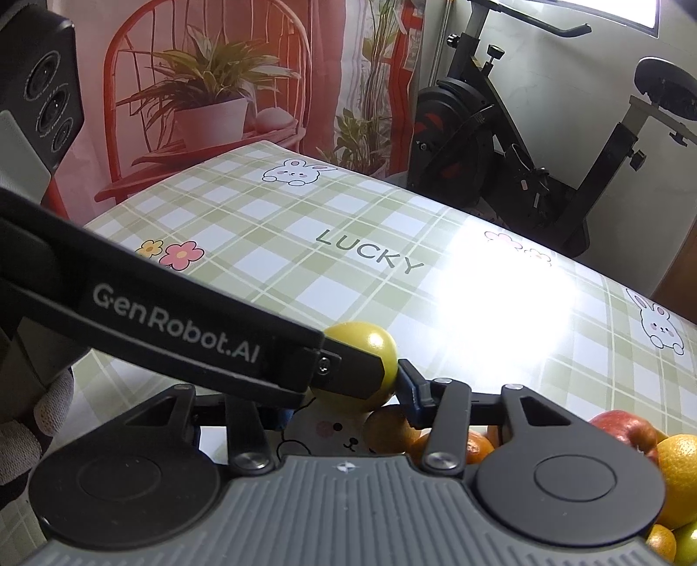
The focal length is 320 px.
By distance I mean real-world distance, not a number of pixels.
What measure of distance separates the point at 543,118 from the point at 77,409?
1.35m

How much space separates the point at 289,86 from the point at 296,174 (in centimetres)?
32.2

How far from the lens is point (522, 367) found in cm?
18.5

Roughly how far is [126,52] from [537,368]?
669 mm

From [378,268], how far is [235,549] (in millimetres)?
229

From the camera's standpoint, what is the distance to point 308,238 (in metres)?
0.28

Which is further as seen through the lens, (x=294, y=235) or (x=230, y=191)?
(x=230, y=191)

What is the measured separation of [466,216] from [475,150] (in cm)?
75.2

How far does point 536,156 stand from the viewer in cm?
98.3

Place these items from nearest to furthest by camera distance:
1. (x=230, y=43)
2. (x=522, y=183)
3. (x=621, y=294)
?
1. (x=621, y=294)
2. (x=230, y=43)
3. (x=522, y=183)

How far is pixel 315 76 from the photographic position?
0.59 m

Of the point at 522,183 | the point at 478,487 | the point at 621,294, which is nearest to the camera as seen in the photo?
the point at 478,487

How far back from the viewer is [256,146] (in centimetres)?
46.6

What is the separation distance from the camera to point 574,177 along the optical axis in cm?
89.1

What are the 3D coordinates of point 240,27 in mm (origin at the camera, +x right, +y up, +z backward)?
(-190, 470, -427)

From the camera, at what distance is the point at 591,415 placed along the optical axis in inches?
6.02

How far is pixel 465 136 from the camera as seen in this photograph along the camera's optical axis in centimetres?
90.7

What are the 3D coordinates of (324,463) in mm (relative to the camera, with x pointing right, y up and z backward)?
(-4, -34, -56)

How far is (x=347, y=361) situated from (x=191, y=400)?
5.6cm

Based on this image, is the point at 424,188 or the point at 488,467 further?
the point at 424,188

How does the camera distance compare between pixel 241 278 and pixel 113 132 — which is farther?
pixel 113 132

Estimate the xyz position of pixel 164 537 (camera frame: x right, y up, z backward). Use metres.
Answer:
(-0.028, -0.038, -0.032)

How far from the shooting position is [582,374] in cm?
17.7
